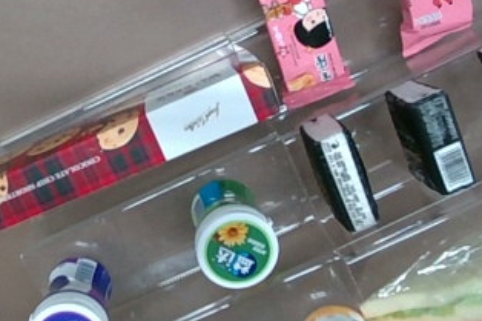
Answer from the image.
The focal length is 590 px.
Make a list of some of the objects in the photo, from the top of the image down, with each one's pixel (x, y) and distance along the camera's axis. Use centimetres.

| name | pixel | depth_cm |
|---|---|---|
| small black box | [422, 117] | 40.1 |
| small black box | [340, 171] | 40.9 |

